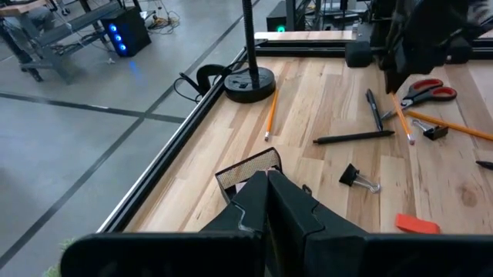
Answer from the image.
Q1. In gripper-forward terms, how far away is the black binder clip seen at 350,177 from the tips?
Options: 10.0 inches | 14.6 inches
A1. 10.0 inches

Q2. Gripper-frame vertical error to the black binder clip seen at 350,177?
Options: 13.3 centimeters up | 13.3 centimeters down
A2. 13.3 centimeters down

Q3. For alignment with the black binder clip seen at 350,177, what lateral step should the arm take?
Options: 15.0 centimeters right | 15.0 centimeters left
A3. 15.0 centimeters right

